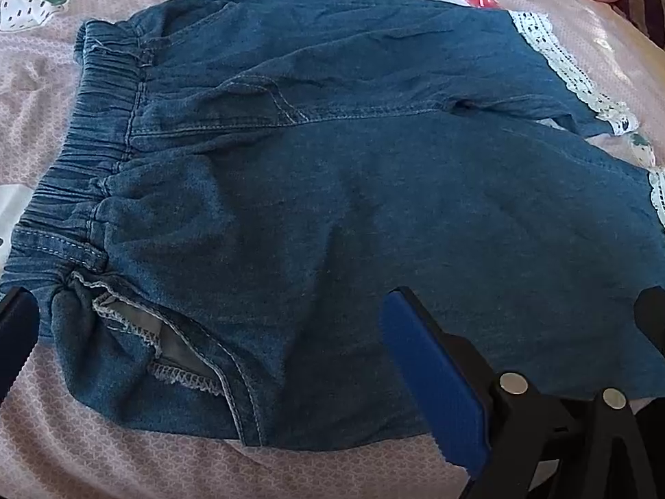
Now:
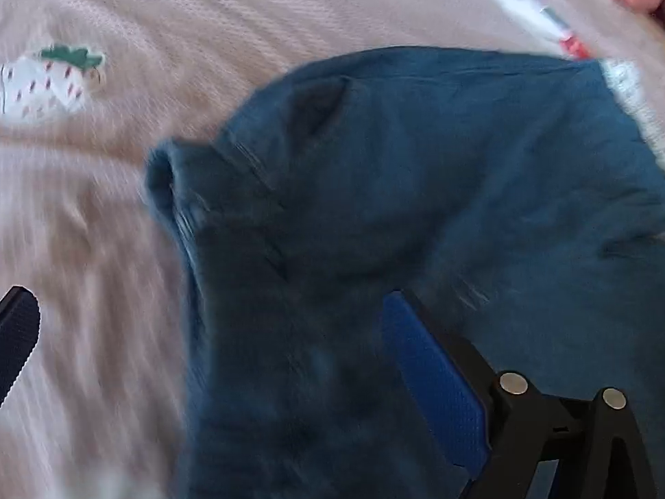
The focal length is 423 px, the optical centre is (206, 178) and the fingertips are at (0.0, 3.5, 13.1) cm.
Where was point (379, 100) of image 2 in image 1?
[245, 10]
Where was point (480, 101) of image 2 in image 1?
[348, 19]
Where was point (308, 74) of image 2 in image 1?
out of view
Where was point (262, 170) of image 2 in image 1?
[141, 33]
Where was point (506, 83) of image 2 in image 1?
[380, 11]
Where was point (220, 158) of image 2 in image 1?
[116, 27]
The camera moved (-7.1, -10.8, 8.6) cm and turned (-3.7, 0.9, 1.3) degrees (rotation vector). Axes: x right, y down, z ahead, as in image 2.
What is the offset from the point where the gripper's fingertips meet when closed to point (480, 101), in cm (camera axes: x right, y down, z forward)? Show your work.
Match in image 1: (348, 19)
Lens distortion: too large to triangulate
Depth ≈ 22.8 cm
Right of the camera ≈ 17.8 cm
Down from the camera ≈ -5.0 cm
From the fingertips = (right, down, depth) - fingertips = (17.8, -5.0, 22.8) - (0.0, 3.5, 13.1) = (17.8, -8.5, 9.7) cm
Is that point where the fingertips would close? no
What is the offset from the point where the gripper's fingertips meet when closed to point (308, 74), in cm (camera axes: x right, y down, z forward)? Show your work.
Match in image 1: out of view, so can't triangulate
Depth ≈ 22.0 cm
Right of the camera ≈ 5.5 cm
Down from the camera ≈ -5.6 cm
From the fingertips = (right, down, depth) - fingertips = (5.5, -5.6, 22.0) - (0.0, 3.5, 13.1) = (5.5, -9.1, 8.9) cm
Is that point where the fingertips would close? no
